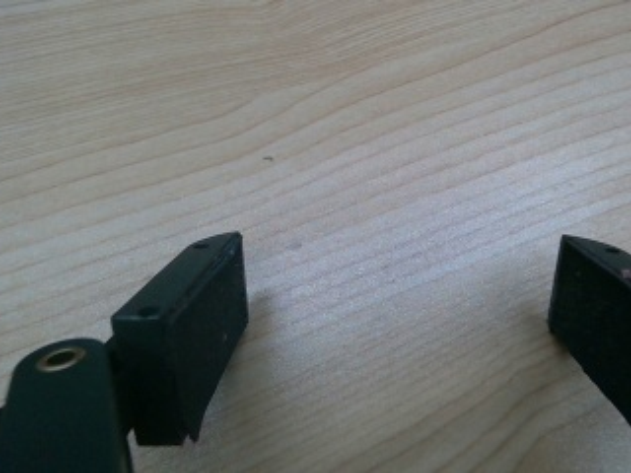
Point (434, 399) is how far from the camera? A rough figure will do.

About 10 centimetres from the camera.

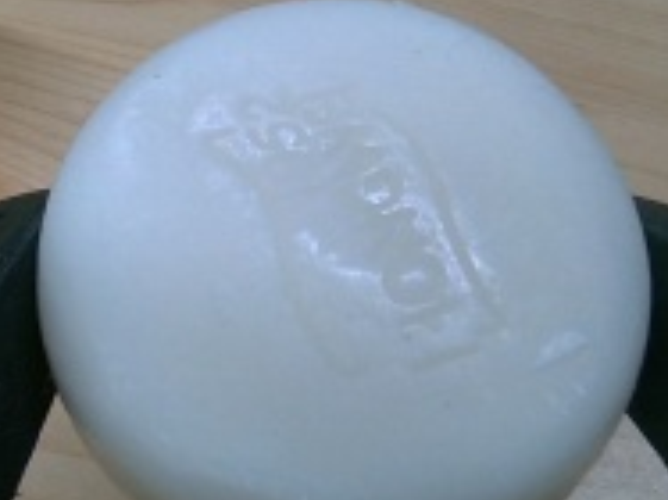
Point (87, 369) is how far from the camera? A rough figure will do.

About 7 centimetres from the camera.

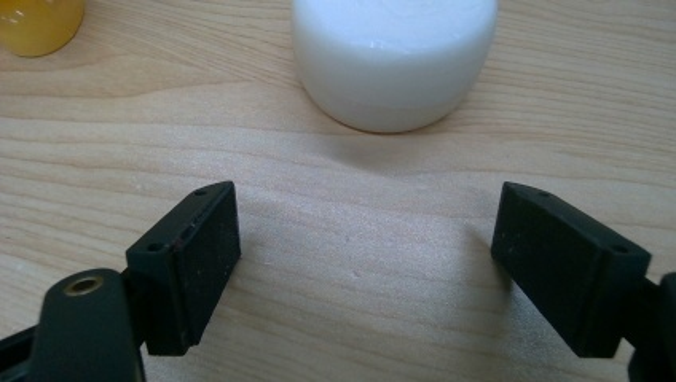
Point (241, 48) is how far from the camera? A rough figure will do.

About 14 centimetres from the camera.

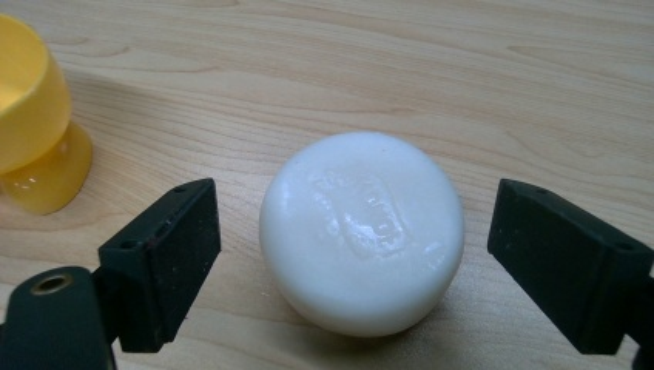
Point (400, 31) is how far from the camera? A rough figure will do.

About 20 centimetres from the camera.

